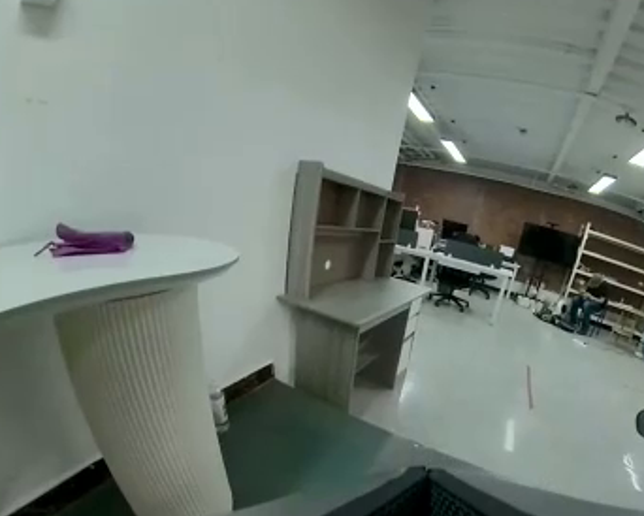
Which of these is closer to the viewer: the grey desk at (349, 319) or the spot at pixel (300, 296)? If it isn't there, say "NOT_FOUND".

The grey desk at (349, 319)

Please report the distance between the lens and the spot at pixel (592, 98). Report lengths in metres.

1.76 metres

